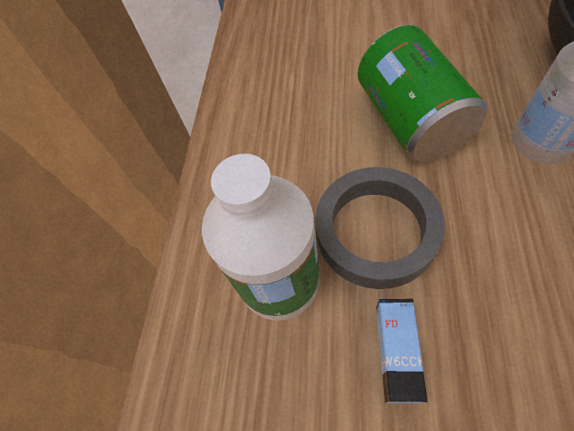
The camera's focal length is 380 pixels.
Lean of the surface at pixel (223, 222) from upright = 35 deg
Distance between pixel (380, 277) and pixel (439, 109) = 14.1 centimeters
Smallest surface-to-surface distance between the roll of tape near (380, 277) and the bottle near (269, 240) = 0.8 centimeters
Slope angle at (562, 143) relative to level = 90 deg
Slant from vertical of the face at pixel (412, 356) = 90 deg
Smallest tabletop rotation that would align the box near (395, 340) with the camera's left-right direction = 89 deg
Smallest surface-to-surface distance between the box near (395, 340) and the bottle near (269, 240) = 4.8 centimeters
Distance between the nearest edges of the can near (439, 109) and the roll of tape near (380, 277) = 1.8 centimeters
